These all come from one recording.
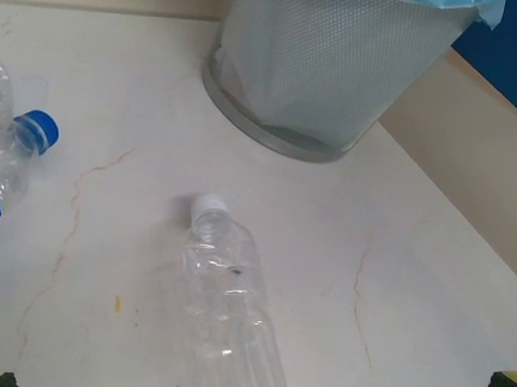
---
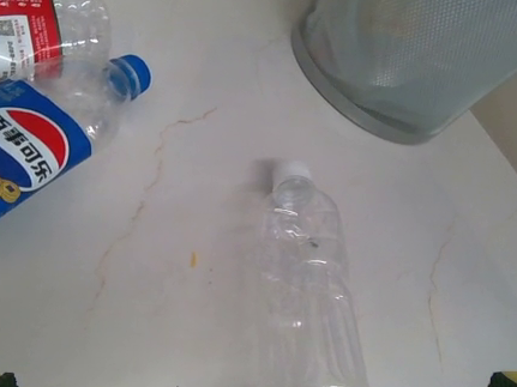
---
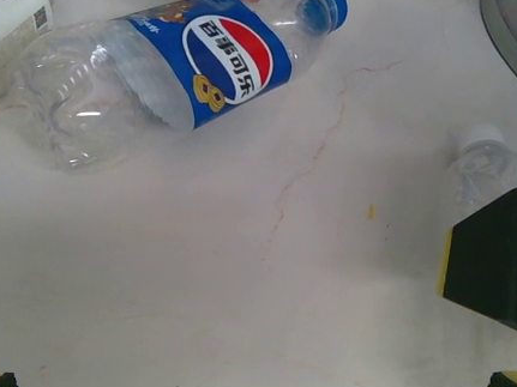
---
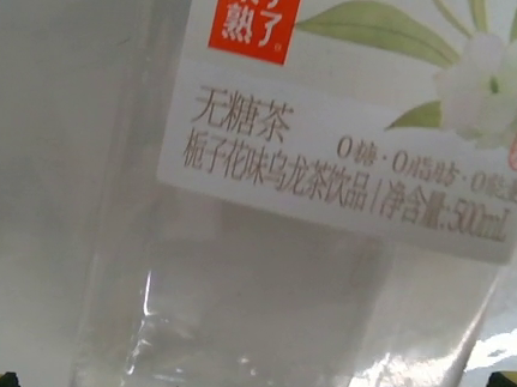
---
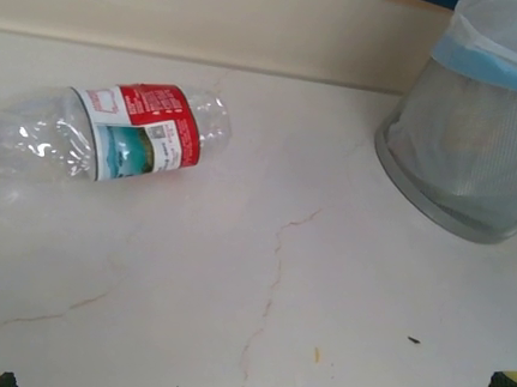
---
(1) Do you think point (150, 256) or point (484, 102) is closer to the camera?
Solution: point (150, 256)
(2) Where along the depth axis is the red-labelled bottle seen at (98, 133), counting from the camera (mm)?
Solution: 333mm
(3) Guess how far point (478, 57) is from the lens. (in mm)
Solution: 450mm
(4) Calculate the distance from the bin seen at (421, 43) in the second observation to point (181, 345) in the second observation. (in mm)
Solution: 327mm
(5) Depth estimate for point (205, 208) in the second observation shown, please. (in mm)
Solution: 347mm
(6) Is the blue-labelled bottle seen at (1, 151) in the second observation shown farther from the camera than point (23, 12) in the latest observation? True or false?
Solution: false
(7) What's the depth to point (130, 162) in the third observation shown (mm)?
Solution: 247mm
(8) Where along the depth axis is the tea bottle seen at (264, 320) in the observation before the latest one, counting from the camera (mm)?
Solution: 126mm
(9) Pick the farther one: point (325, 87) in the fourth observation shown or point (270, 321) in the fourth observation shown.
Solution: point (270, 321) in the fourth observation shown
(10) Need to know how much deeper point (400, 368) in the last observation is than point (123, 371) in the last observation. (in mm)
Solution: 97mm
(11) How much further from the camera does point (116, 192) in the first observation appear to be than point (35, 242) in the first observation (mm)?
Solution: 64mm
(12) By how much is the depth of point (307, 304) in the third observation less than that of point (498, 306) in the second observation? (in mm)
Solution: 192mm
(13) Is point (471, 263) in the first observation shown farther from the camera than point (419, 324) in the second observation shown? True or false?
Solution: true
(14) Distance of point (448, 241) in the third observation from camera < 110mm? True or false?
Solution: false
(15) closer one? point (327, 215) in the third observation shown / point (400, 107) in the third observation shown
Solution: point (327, 215) in the third observation shown
